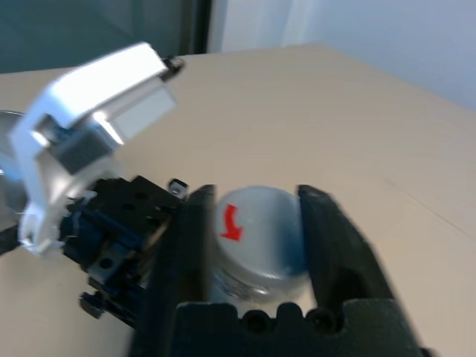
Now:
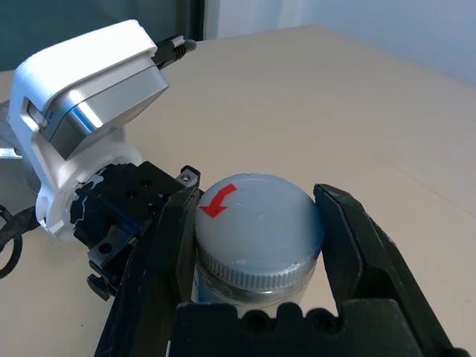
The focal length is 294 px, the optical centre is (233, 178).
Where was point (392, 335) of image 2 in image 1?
on the gripper
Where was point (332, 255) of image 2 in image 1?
on the gripper
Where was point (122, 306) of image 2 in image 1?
on the gripper
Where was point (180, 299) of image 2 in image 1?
on the gripper
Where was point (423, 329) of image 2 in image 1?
on the gripper
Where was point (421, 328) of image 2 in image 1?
on the gripper
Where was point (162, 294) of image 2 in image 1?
on the gripper
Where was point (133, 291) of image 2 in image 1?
on the gripper
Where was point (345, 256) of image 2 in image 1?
on the gripper
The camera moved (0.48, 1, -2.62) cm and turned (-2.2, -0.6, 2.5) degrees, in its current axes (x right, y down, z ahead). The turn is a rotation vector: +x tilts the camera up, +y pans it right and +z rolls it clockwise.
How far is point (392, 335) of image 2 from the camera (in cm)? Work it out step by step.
Same point in image 1: it moves with the camera, so can't triangulate
Depth by eye ≈ 5.6 cm
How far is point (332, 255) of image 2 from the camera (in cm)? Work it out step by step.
Same point in image 1: it moves with the camera, so can't triangulate
Depth by eye ≈ 10.7 cm
